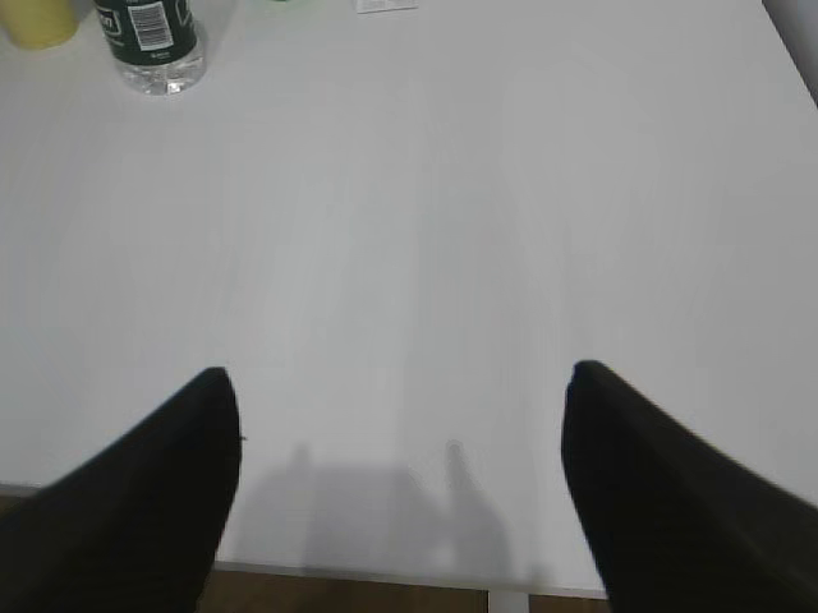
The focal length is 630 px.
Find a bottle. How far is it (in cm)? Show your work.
Position in the image: (157, 50)
Opposite edges: (114, 54), (196, 25)
Size in the image = sqrt((196 - 114)^2 + (54 - 25)^2) = 87 px
Real size: about 5.4 cm
Distance = focal length * real size / size in the image = 630 * 5.4 / 87 = 39.1 cm
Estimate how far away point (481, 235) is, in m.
0.36
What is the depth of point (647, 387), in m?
0.30
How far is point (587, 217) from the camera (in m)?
0.37
